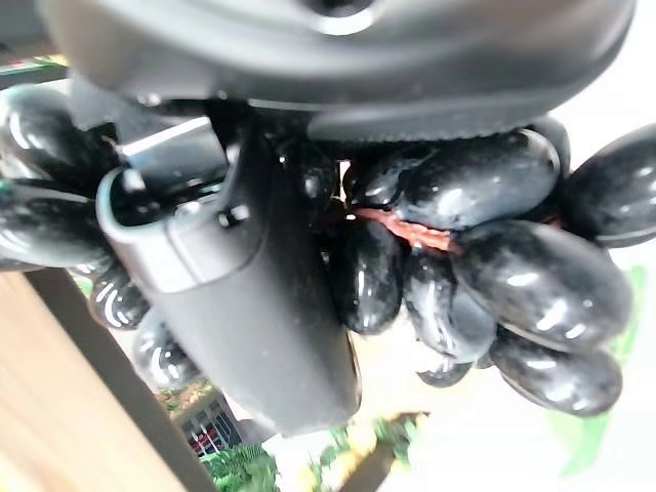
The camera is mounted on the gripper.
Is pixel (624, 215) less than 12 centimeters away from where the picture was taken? Yes.
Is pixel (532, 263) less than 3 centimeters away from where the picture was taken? No.
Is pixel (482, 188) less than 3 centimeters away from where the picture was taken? No.
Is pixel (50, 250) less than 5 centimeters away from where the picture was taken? No.
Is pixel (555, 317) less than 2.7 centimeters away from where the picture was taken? No.
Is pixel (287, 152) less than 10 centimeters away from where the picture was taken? Yes.
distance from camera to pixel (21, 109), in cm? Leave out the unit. 7.1
